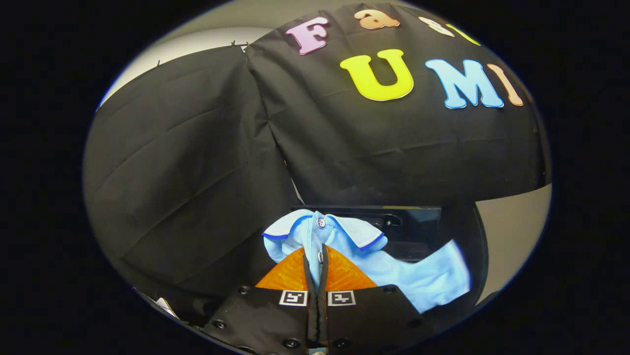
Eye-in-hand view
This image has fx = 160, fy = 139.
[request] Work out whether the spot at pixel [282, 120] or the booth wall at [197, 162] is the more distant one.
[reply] The spot at pixel [282, 120].
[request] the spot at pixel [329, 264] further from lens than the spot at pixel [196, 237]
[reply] Nope.
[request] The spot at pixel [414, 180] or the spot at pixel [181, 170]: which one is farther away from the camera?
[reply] The spot at pixel [414, 180].
